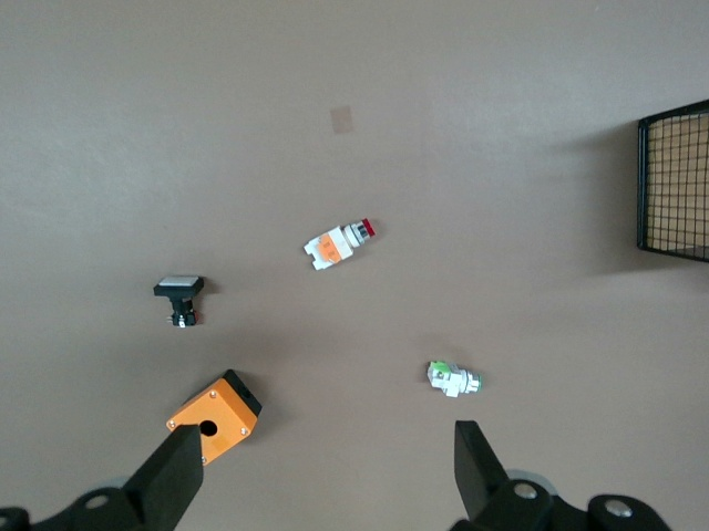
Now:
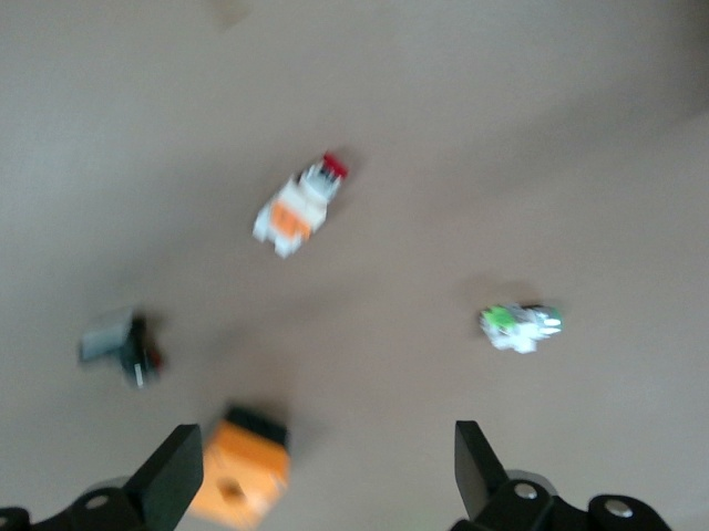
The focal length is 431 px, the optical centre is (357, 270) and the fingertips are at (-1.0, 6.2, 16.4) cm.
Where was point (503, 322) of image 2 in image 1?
[442, 369]
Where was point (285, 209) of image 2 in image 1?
[329, 240]
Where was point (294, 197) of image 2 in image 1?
[337, 236]
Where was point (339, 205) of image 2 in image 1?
[361, 252]
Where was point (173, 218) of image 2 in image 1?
[256, 224]
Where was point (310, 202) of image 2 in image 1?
[346, 242]
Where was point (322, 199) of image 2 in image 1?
[354, 243]
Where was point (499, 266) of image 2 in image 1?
[450, 332]
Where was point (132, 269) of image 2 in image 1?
[213, 248]
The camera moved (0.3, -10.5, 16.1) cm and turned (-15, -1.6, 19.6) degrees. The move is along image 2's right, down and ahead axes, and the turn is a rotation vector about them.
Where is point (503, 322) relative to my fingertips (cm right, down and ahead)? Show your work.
In image 1: (442, 369)
Lens distortion: small
Corrected for the turn = (442, 369) rotated by (15, 1.6, -19.6) degrees = (462, 221)
Shift in y = 221 − 322 = -101 px
Pixels from centre = 221 − 270 = -49 px
Depth = (focal length × move down − pixels from centre × move ahead) ÷ shift = (431 × (-10.5) − (-49) × 16.1) ÷ (-101) = (-4525.5 − (-788.9)) ÷ (-101) = -3736.6 ÷ (-101) = 37.0 cm
Right of the camera = (x − centre x) × depth ÷ focal length = (503 − 357) × 37.0 ÷ 431 = 12.5 cm
Down from the camera = (y − centre y) × depth ÷ focal length = (322 − 270) × 37.0 ÷ 431 = 4.5 cm
Offset = (right, down, depth) − fingertips = (12.5, 4.5, 37.0) − (-1.0, 6.2, 16.4) = (13.5, -1.7, 20.6) cm
Between the fingers? no
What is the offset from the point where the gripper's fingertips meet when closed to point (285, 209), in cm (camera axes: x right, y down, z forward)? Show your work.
In image 1: (329, 240)
Lens distortion: small
Corrected for the turn = (329, 240) rotated by (15, 1.6, -19.6) degrees = (311, 134)
Shift in y = 134 − 209 = -75 px
Pixels from centre = 134 − 270 = -136 px
Depth = (focal length × move down − pixels from centre × move ahead) ÷ shift = (431 × (-10.5) − (-136) × 16.1) ÷ (-75) = (-4525.5 − (-2189.6)) ÷ (-75) = -2335.9 ÷ (-75) = 31.1 cm
Right of the camera = (x − centre x) × depth ÷ focal length = (285 − 357) × 31.1 ÷ 431 = -5.2 cm
Down from the camera = (y − centre y) × depth ÷ focal length = (209 − 270) × 31.1 ÷ 431 = -4.4 cm
Offset = (right, down, depth) − fingertips = (-5.2, -4.4, 31.1) − (-1.0, 6.2, 16.4) = (-4.2, -10.6, 14.7) cm
Between the fingers? no
